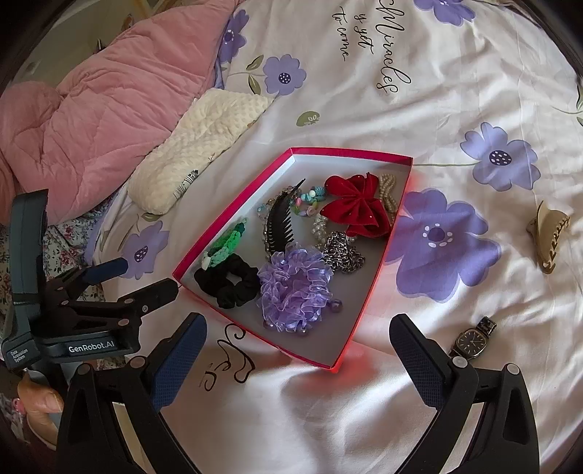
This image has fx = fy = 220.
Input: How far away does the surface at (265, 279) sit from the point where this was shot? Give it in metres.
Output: The surface at (265, 279) sits about 0.198 metres away.
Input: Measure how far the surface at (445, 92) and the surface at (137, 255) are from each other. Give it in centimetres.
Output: They're about 68.7 centimetres apart.
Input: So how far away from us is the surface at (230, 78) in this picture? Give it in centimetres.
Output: Close to 55.3 centimetres.
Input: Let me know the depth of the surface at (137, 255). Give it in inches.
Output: It's 14.2 inches away.
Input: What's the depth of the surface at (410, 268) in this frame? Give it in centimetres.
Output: Around 20.3 centimetres.
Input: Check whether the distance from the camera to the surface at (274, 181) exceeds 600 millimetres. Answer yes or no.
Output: no
